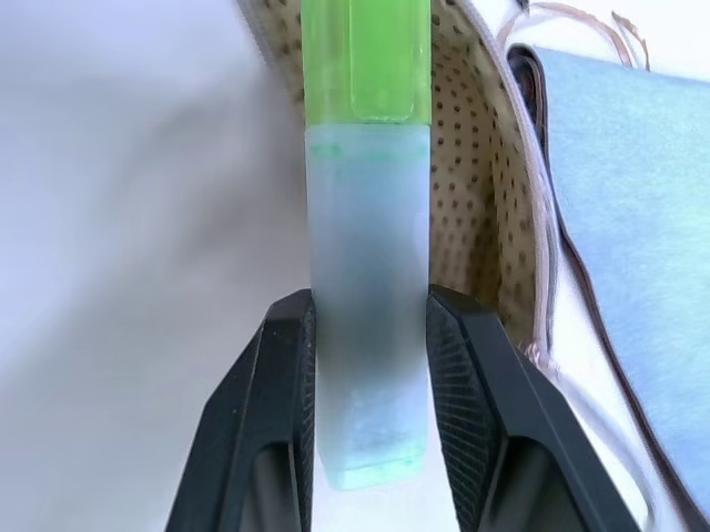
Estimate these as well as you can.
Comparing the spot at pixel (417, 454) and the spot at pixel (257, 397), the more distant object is the spot at pixel (417, 454).
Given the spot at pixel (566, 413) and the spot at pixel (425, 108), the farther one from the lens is the spot at pixel (425, 108).
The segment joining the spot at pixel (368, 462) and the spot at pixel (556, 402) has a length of 5.2cm.
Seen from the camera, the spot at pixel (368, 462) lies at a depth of 9.9cm.
